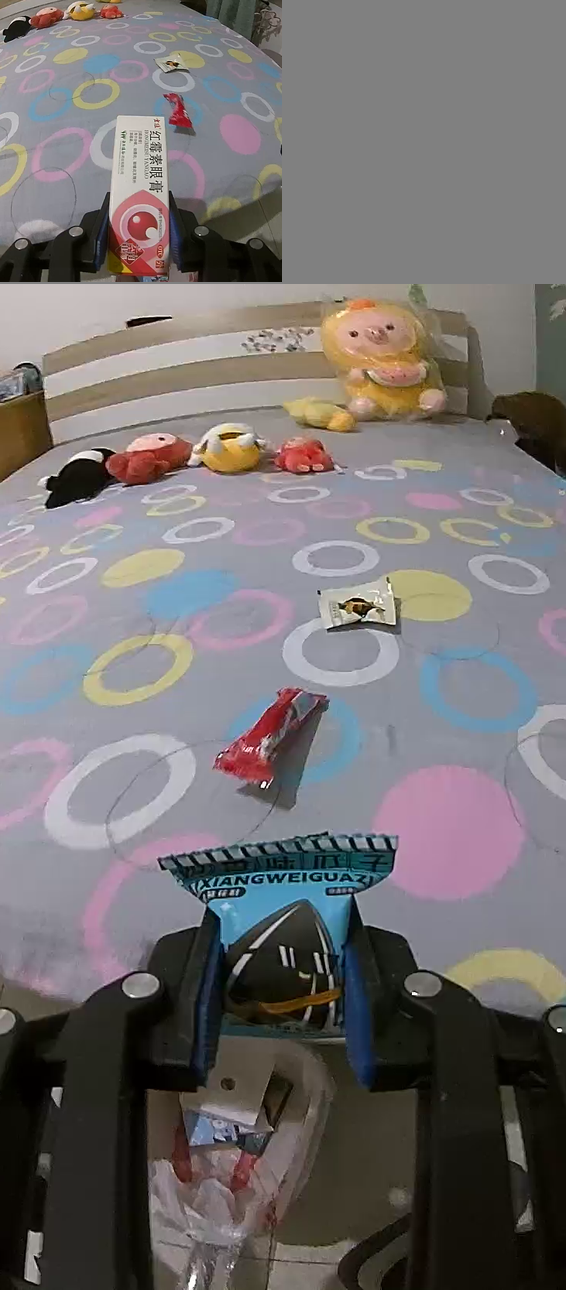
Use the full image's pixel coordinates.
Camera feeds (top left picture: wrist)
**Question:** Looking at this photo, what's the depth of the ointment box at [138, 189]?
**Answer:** 10.1 cm

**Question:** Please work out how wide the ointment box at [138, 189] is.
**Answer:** 3.3 cm

